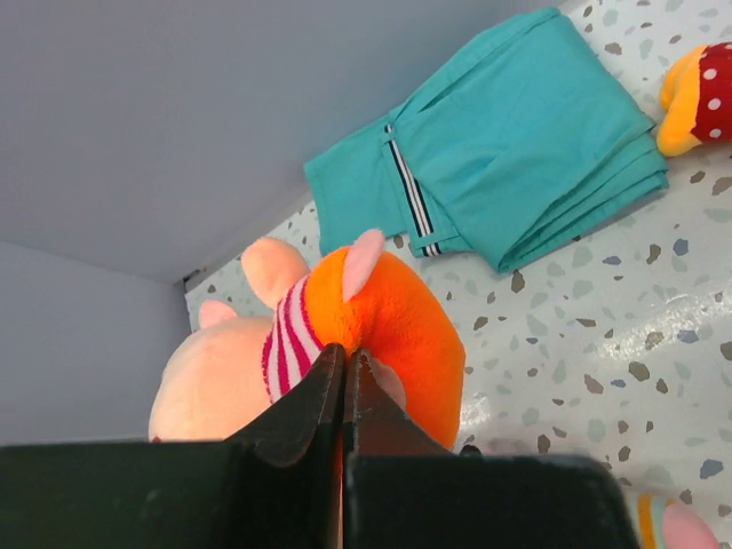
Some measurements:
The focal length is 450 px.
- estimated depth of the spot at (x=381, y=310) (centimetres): 15.3
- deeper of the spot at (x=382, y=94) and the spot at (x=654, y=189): spot at (x=382, y=94)
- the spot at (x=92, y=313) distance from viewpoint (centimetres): 62.7
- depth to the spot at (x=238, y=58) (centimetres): 46.5
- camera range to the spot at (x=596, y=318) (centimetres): 42.6
